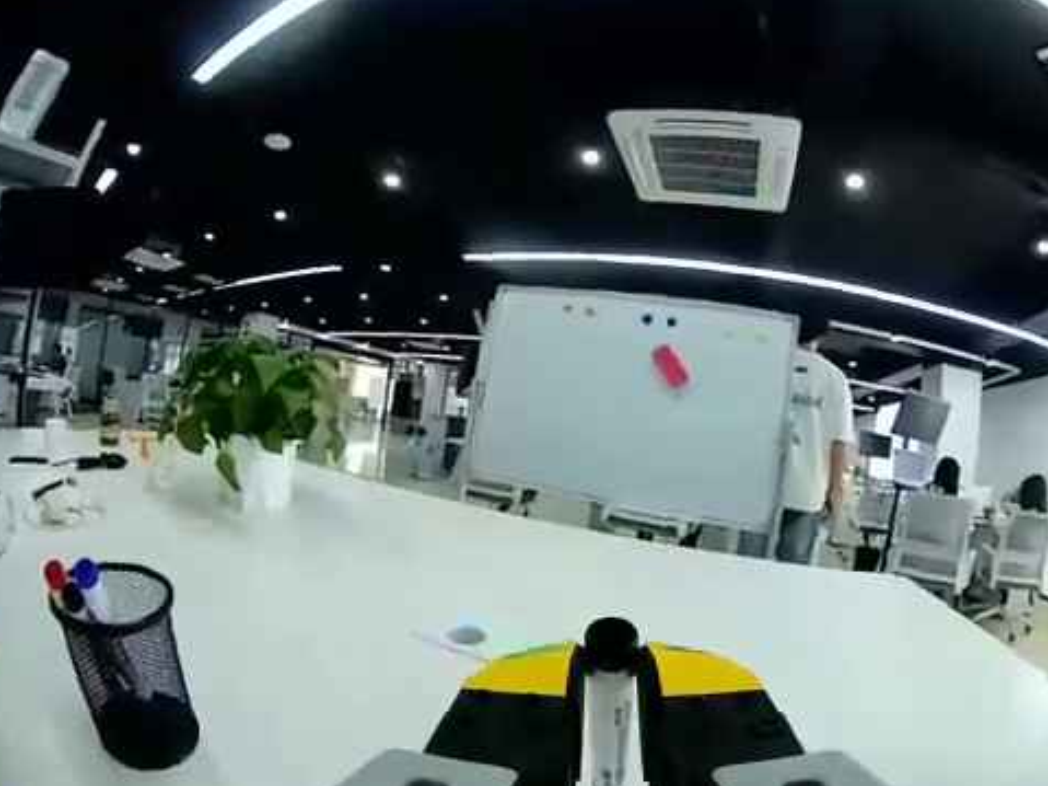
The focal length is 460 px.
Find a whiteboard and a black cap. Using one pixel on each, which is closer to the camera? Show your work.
Whiteboard: at (578, 414), depth ≈ 130.8 cm
Black cap: at (613, 640), depth ≈ 11.3 cm
Comparison: 11.3 < 130.8
Closer to the camera: black cap
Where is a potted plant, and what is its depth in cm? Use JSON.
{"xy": [252, 397], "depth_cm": 55.4}
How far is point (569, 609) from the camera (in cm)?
53.5
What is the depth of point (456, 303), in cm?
467.1
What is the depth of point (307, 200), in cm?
308.2
